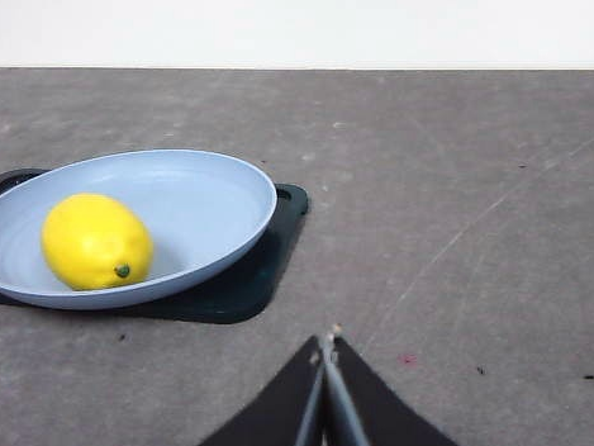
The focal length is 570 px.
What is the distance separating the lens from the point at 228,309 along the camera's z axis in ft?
1.10

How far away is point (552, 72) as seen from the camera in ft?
2.31

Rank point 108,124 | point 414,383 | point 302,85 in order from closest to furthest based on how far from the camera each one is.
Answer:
point 414,383
point 108,124
point 302,85

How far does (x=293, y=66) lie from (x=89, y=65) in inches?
11.31

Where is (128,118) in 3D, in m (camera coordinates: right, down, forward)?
(-0.183, -0.114, 0.637)

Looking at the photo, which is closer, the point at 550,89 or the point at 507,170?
the point at 507,170

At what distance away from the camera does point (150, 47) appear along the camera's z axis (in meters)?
0.79

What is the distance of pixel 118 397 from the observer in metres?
0.29

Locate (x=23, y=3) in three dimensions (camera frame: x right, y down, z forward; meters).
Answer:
(-0.362, -0.291, 0.790)

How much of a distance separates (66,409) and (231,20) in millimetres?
589

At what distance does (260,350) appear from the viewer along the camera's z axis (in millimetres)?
313

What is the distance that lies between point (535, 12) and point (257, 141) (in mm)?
391

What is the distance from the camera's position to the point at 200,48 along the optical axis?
78.0 centimetres

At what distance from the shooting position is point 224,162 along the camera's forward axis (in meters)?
0.46

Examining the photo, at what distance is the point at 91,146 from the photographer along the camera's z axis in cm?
57.4

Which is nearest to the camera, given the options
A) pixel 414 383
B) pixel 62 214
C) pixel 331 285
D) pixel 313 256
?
pixel 414 383

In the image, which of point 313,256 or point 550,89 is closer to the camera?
point 313,256

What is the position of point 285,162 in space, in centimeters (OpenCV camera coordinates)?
(-1.0, -5.5, 52.1)

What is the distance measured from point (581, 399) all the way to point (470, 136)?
330 millimetres

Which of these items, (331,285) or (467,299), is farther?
(331,285)

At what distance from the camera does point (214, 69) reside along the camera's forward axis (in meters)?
0.79

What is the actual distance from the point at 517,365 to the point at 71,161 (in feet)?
1.42

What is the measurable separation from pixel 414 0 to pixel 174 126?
33.7 cm
